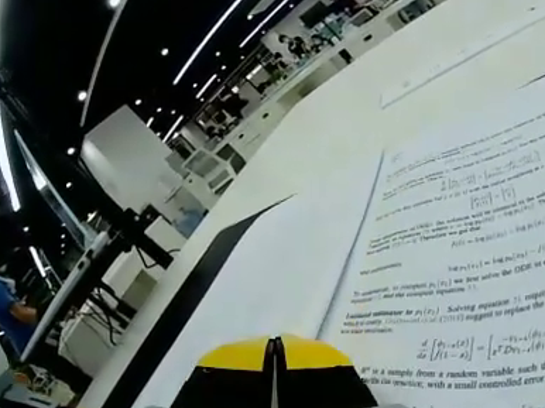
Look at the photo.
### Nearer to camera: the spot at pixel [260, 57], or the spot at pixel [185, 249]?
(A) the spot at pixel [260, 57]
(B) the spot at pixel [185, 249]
B

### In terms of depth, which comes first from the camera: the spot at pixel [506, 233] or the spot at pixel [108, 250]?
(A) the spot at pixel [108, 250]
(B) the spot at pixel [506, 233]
B

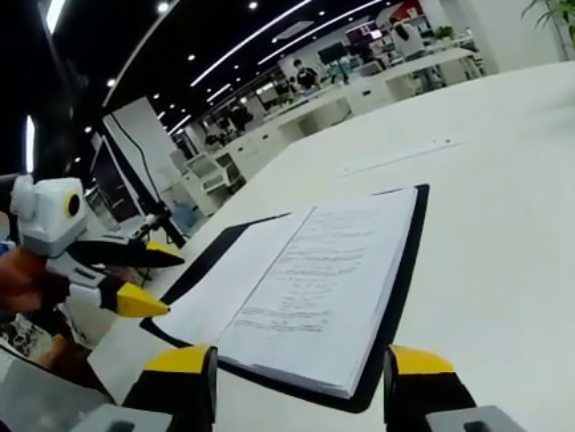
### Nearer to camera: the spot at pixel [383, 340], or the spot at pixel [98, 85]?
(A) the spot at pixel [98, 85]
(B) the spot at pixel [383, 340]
B

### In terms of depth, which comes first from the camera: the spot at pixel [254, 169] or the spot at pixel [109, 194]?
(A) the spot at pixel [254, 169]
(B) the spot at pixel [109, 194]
B

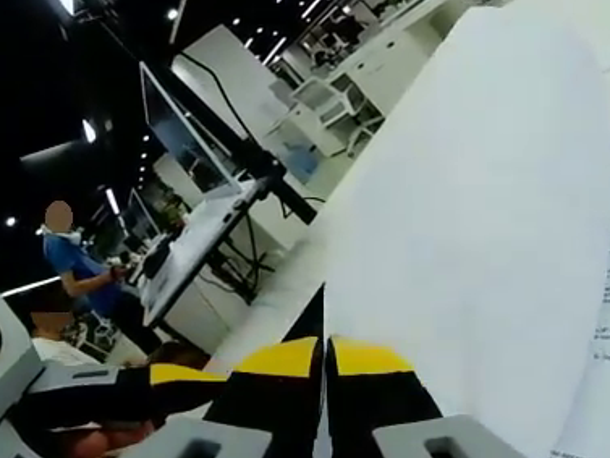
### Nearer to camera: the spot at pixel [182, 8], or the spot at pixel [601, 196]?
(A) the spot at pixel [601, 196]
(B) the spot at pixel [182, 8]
A

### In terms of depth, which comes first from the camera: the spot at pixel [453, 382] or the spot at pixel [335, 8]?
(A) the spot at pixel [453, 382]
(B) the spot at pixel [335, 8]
A

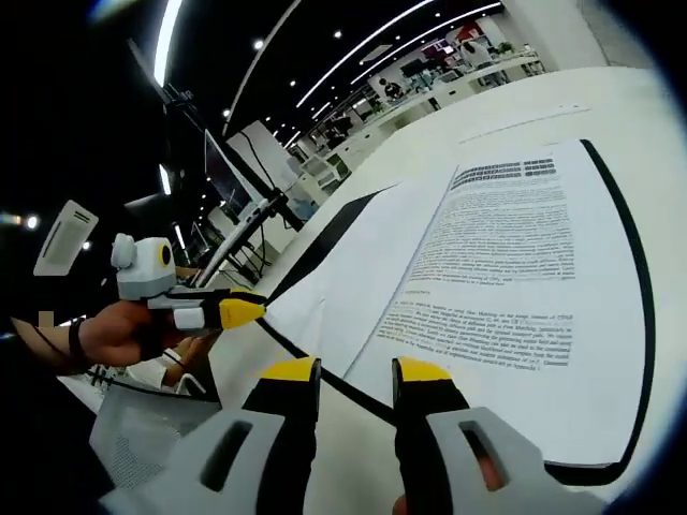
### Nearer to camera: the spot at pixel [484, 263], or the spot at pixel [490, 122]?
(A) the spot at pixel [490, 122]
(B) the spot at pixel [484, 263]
B

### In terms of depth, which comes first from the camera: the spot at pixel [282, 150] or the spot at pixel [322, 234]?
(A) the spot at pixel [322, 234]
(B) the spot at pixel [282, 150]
A

